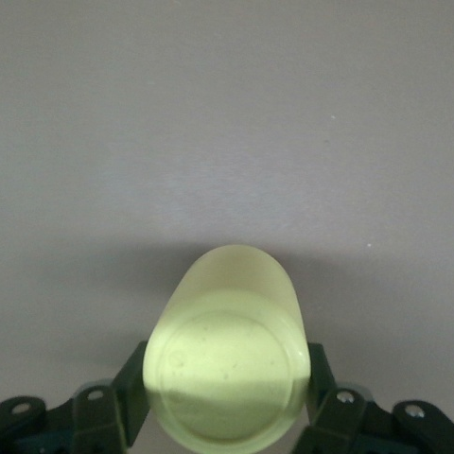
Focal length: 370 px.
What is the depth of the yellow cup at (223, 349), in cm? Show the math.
Real size: about 5.9 cm
Opposite edges: (146, 349), (306, 349)
Size in pixels = 306 - 146 = 160 px
Distance from the camera = focal length * real size / size in pixels = 370 * 5.9 / 160 = 13.6 cm
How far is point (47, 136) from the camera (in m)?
0.221
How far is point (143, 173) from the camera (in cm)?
22.3
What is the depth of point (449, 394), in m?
0.229
